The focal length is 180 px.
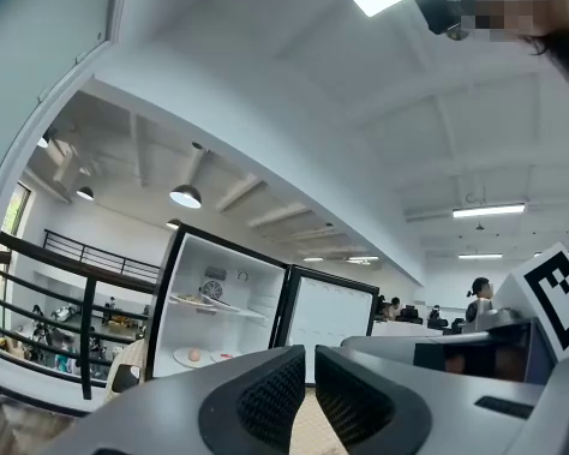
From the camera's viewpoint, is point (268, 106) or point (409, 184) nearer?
point (268, 106)

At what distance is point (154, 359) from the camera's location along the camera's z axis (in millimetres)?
368

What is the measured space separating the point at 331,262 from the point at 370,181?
3.473m

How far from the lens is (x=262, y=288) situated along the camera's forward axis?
2.417ft

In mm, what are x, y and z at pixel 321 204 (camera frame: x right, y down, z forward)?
(428, -276, 2125)

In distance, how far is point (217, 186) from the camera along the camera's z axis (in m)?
4.836

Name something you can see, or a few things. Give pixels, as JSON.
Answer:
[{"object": "open fridge", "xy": [213, 312]}]

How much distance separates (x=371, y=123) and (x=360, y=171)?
2.554ft

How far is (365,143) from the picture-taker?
2803mm

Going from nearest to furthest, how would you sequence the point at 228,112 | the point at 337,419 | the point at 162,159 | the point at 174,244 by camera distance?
the point at 337,419, the point at 174,244, the point at 228,112, the point at 162,159

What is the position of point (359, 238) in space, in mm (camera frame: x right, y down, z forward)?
(1197, 155, 2745)

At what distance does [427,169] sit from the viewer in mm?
2684

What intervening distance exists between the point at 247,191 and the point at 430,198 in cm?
435.8

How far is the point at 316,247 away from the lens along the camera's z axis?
5.857 m

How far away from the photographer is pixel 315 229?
532.9cm

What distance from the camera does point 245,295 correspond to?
2.586 ft

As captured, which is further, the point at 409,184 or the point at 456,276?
the point at 456,276

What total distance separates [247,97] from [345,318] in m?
2.102
